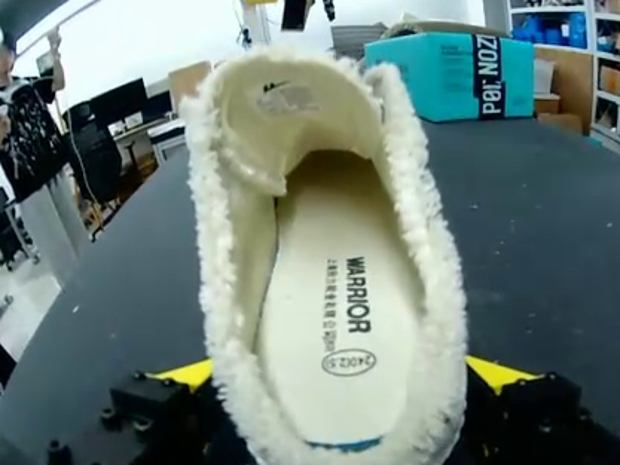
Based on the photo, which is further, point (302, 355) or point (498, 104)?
point (498, 104)

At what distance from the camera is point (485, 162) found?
273 millimetres

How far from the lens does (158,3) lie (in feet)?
7.74

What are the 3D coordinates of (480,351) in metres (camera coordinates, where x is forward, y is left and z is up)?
(0.108, -0.069, -0.049)

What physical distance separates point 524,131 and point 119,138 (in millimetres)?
2967

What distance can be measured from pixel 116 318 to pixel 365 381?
171mm

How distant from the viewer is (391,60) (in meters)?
0.52

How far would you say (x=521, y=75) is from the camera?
0.39 metres

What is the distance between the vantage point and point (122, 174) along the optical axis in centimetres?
219.6

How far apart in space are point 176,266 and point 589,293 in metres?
0.26

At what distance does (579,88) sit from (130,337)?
2.46 m

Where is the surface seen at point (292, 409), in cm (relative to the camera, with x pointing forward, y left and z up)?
(7.2, 0.6, -4.6)

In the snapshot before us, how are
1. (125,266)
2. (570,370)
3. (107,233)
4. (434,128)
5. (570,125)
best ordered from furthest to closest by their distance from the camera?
(570,125) > (434,128) > (107,233) > (125,266) > (570,370)

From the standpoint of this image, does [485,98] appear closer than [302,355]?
No

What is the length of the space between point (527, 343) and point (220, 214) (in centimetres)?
13.1

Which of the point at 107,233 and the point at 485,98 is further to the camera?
the point at 485,98

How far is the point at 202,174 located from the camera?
0.10 metres

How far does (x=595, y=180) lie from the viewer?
20.8 centimetres

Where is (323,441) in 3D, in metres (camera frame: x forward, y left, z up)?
(0.061, -0.002, -0.049)

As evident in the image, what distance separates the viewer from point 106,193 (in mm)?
2085

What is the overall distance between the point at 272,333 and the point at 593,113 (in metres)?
2.39

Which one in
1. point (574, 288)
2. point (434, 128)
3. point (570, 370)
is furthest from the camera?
point (434, 128)

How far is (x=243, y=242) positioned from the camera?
10.8cm
